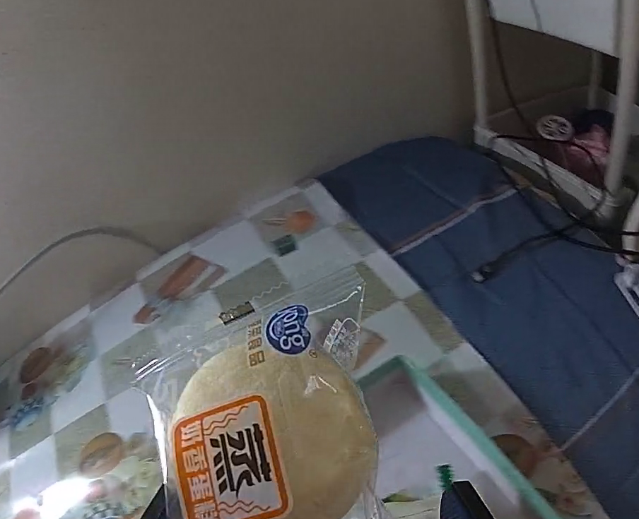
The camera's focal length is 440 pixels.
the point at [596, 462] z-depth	22.0 centimeters
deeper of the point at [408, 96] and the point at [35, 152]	the point at [408, 96]
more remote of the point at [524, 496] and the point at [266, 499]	the point at [524, 496]
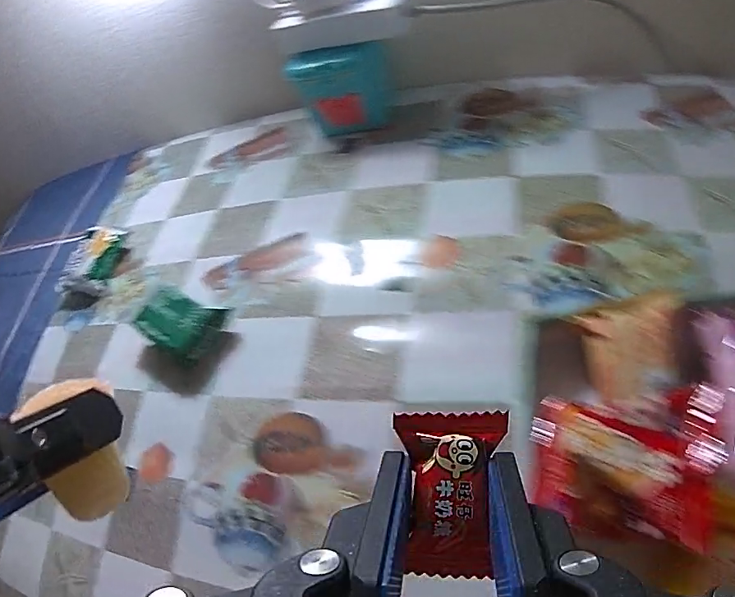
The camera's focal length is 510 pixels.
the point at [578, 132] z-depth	38.1 centimeters
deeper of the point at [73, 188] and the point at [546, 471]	the point at [73, 188]
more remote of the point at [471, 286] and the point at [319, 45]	the point at [319, 45]
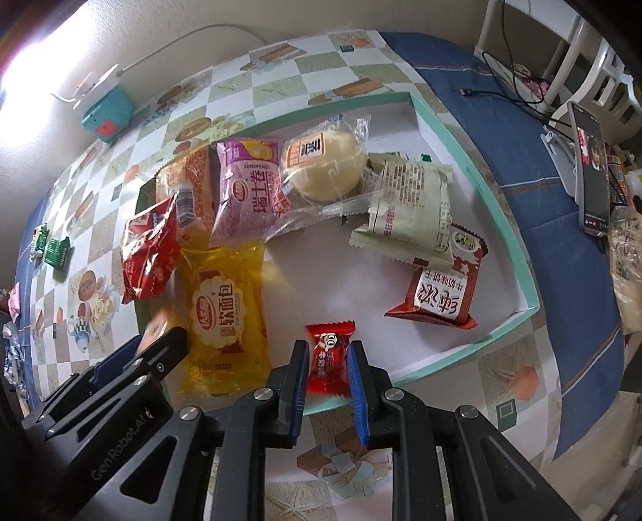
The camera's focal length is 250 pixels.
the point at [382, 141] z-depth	20.1 centimeters
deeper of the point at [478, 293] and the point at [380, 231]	the point at [478, 293]
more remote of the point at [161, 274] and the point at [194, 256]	the point at [194, 256]
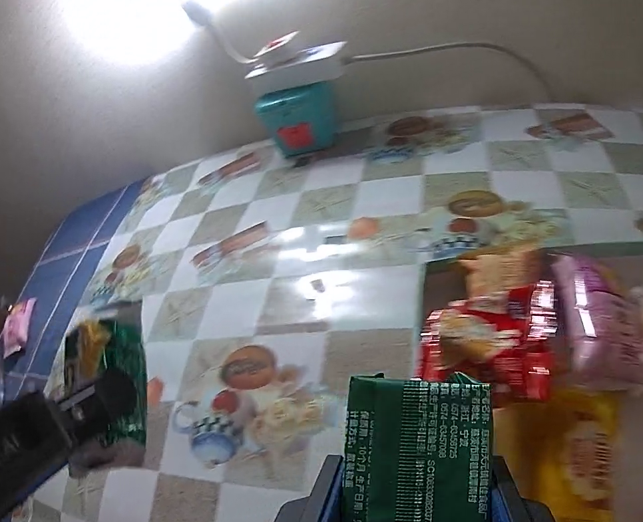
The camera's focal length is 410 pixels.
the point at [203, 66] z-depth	51.0 centimeters
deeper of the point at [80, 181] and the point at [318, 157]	the point at [80, 181]
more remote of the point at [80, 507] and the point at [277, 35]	the point at [277, 35]
